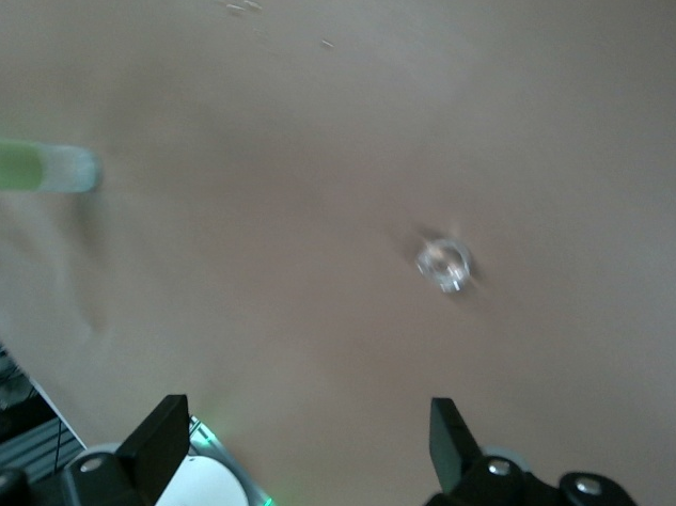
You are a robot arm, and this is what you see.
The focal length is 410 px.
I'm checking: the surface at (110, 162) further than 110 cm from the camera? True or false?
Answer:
false
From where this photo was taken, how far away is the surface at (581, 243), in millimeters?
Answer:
416 mm
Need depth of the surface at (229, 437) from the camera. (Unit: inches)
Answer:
25 in
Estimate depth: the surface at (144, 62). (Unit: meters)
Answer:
0.61 m
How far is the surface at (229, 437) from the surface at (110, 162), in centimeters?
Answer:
47 cm
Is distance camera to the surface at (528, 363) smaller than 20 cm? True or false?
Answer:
false
